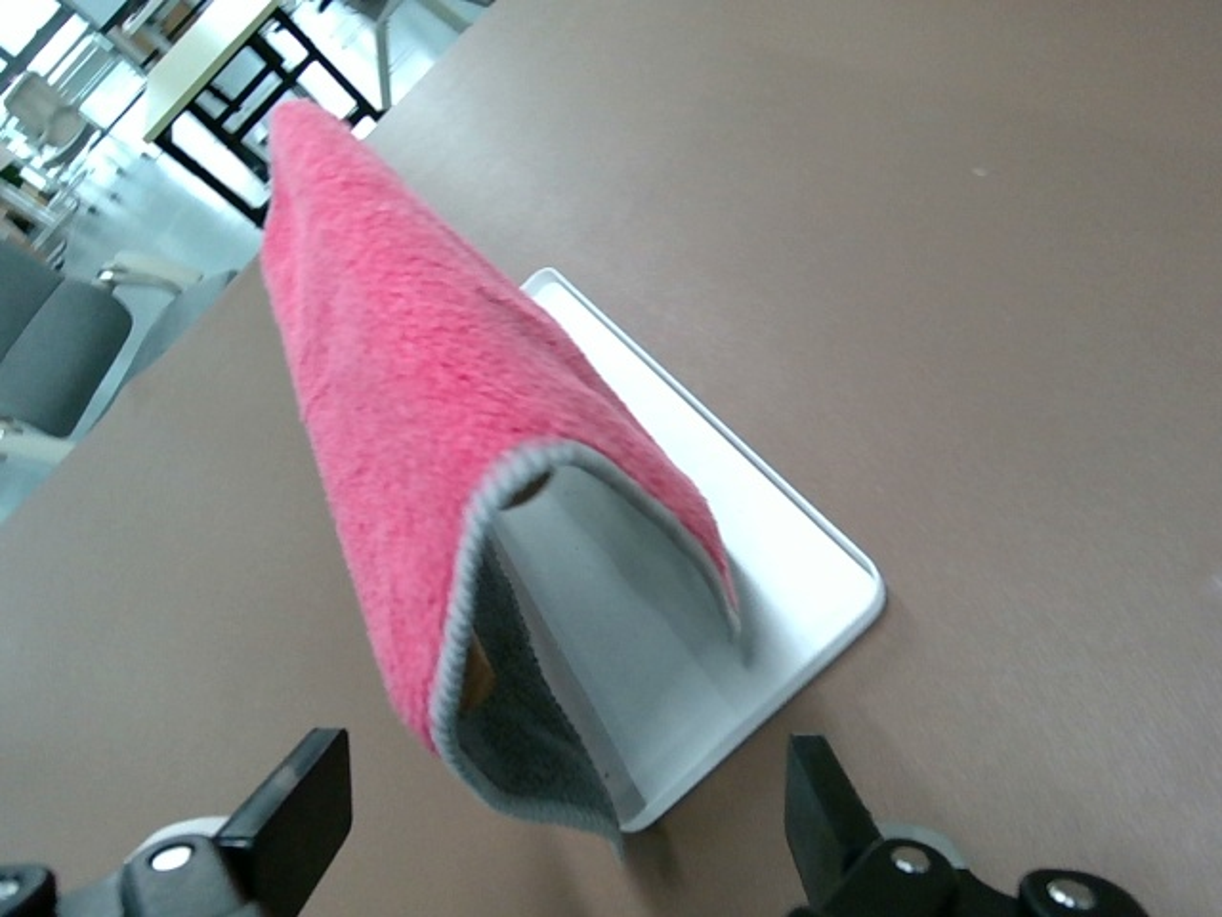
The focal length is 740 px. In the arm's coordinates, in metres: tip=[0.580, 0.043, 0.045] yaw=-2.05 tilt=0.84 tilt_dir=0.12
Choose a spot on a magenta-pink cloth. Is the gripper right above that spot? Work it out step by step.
Magenta-pink cloth: pixel (434, 377)
Where the gripper would land: (570, 746)
Offset right in the image ≈ 0.028 m, after correcting for the viewing angle (in raw pixels, the point is left of the landing spot)
Offset up in the image ≈ 0.039 m
Image right, in the arm's axes = (cos(yaw), sin(yaw)) = (cos(-2.05), sin(-2.05)) = (-0.461, -0.887)
Image up, in the arm's axes = (-sin(yaw), cos(yaw)) = (0.887, -0.461)
Move = offset right * image right + offset up * image up = 0.028 * (-0.461, -0.887) + 0.039 * (0.887, -0.461) = (0.022, -0.043) m
Goal = tip + move = (0.580, 0.043) + (0.022, -0.043) = (0.602, 0.000) m
Length of the move = sqrt(0.022^2 + (-0.043)^2) = 0.048 m
Lined up (within 0.02 m)? 0.048 >= 0.02, so no
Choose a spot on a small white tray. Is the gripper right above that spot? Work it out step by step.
Small white tray: pixel (655, 686)
Where the gripper would land: (570, 746)
Offset right in the image ≈ -0.007 m, after correcting for the viewing angle (in raw pixels, the point is right of the landing spot)
Offset up in the image ≈ 0.027 m
Image right, in the arm's axes = (cos(yaw), sin(yaw)) = (cos(-2.05), sin(-2.05)) = (-0.461, -0.887)
Image up, in the arm's axes = (-sin(yaw), cos(yaw)) = (0.887, -0.461)
Move = offset right * image right + offset up * image up = -0.007 * (-0.461, -0.887) + 0.027 * (0.887, -0.461) = (0.027, -0.006) m
Goal = tip + move = (0.580, 0.043) + (0.027, -0.006) = (0.607, 0.037) m
Length of the move = sqrt(0.027^2 + (-0.006)^2) = 0.028 m
Lined up (within 0.02 m)? 0.028 >= 0.02, so no
